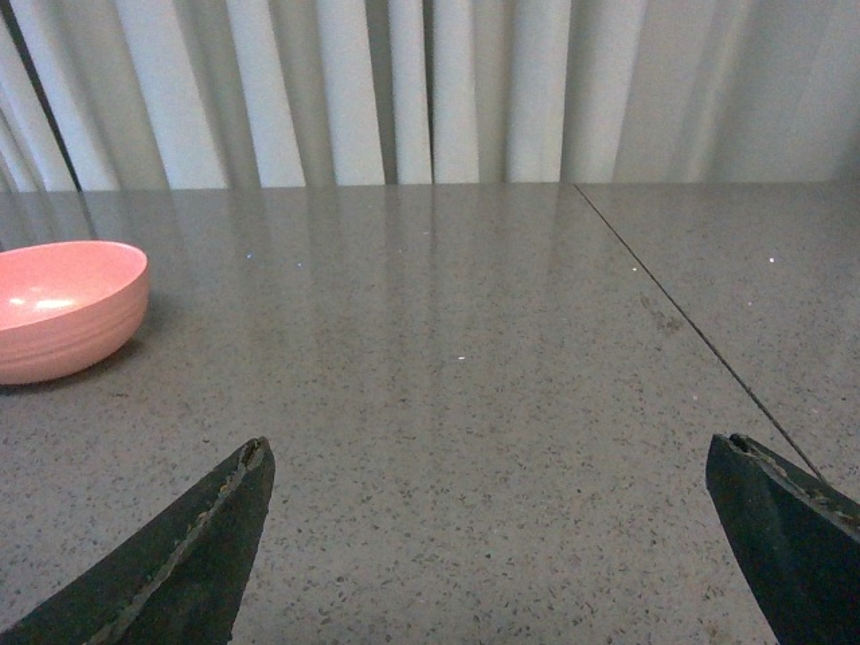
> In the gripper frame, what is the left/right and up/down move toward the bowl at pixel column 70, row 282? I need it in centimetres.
left: 27.3 centimetres / down: 9.6 centimetres
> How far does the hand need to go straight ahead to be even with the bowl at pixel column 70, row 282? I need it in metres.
0.277 metres
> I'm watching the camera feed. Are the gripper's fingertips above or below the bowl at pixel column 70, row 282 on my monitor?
below
